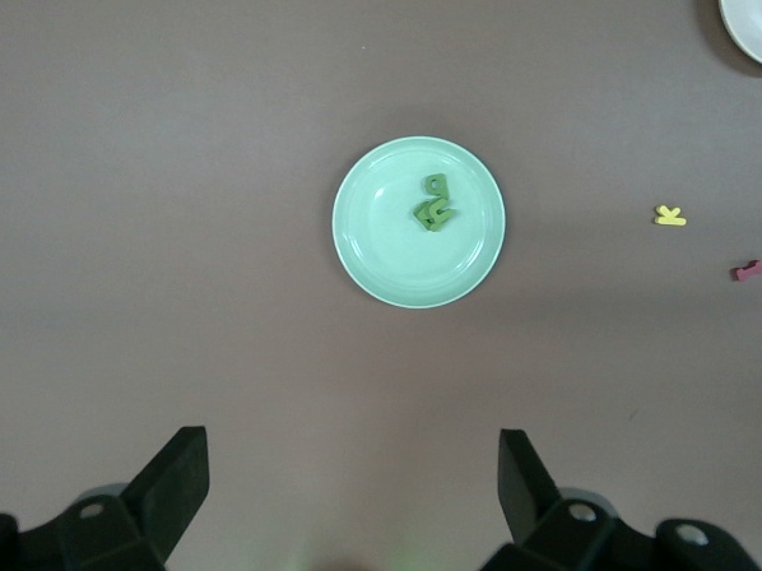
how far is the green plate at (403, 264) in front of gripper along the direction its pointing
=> 44.5 centimeters
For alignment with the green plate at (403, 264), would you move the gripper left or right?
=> right
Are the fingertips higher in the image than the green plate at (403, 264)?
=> no
